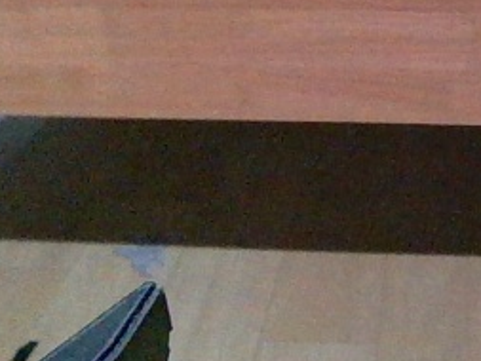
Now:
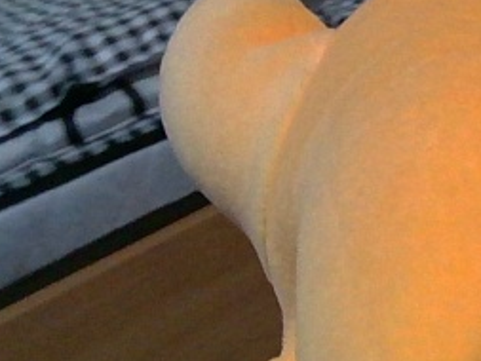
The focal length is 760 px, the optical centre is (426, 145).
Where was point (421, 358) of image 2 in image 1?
moved
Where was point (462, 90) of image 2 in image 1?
out of view
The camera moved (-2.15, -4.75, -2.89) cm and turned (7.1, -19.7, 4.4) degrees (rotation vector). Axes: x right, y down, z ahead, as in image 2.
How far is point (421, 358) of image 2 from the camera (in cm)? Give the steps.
Same point in image 1: it moved, so can't triangulate
Depth by eye ≈ 6.0 cm
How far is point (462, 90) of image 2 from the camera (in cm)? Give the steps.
Same point in image 1: out of view, so can't triangulate
Depth by eye ≈ 7.9 cm
